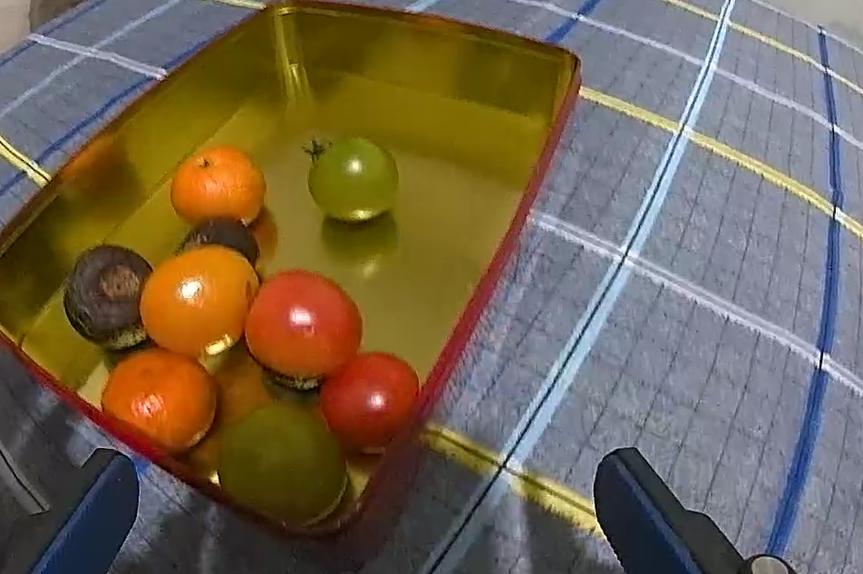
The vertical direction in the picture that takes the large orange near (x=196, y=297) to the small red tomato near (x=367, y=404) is down.
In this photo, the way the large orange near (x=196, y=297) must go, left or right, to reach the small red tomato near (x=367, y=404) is right.
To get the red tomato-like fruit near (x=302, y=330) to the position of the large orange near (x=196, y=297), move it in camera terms 1.3 inches to the left, 0.4 inches up and 0.3 inches forward.
